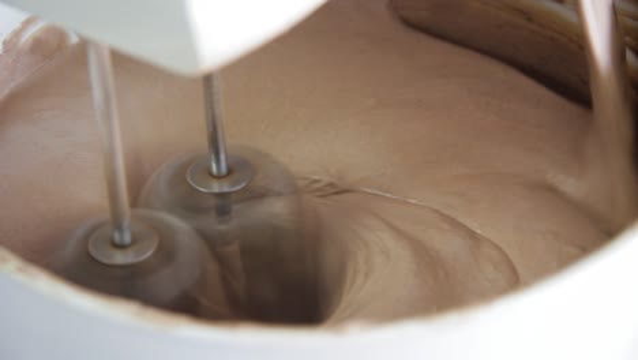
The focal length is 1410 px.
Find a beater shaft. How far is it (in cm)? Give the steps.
Location: (109, 141)
Edge pixels: (93, 42), (123, 244)
Size in pixels = √((123 − 93)² + (244 − 42)²) = 204 px
Actual size ≈ 6.0 cm
Distance from the camera = focal length × actual size ÷ size in pixels = 1410 × 6.0 ÷ 204 = 41.5 cm
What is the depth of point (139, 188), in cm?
53.7
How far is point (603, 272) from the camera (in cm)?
35.4
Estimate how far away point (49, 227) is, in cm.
51.6
